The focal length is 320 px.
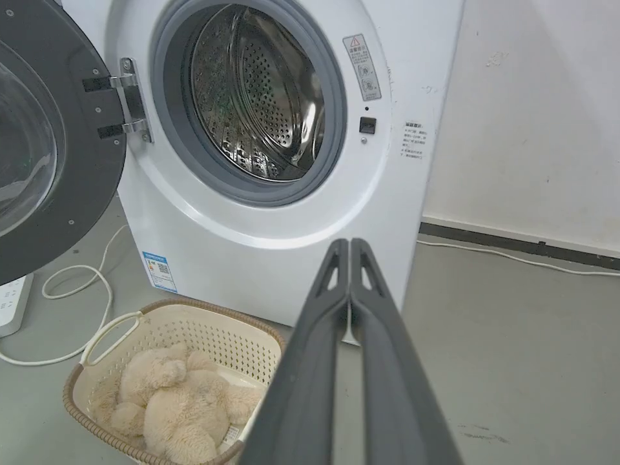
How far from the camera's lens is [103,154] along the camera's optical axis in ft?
1.818

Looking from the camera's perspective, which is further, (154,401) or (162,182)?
(162,182)

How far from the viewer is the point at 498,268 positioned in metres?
0.907

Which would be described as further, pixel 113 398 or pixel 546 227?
pixel 546 227

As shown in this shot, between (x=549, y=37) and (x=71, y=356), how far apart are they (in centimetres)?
128.3

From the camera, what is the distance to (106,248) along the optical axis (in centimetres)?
102.5

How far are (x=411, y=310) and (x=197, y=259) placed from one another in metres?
0.519

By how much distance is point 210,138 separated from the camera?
652 mm

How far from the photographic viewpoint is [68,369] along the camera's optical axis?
676mm

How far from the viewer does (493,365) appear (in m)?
0.643

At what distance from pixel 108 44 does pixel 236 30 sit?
0.748 feet

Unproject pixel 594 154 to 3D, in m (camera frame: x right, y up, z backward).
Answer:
(0.753, 0.207, -0.752)

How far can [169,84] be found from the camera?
0.550 m

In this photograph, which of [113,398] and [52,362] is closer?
[113,398]

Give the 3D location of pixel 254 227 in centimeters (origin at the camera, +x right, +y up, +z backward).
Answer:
(-10.4, 1.1, -61.7)

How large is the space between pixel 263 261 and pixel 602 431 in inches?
27.84

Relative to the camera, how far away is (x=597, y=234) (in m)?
0.846

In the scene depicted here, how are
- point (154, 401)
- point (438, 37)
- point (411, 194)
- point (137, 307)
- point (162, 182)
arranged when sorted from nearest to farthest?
point (438, 37) < point (411, 194) < point (154, 401) < point (162, 182) < point (137, 307)

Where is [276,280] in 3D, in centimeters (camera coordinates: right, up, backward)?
(-6.6, -9.6, -64.8)

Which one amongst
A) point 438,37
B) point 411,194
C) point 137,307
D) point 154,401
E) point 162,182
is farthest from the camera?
point 137,307

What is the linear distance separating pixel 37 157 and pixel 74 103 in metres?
0.096

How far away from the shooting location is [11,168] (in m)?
0.461

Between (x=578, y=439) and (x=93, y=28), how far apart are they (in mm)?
1071
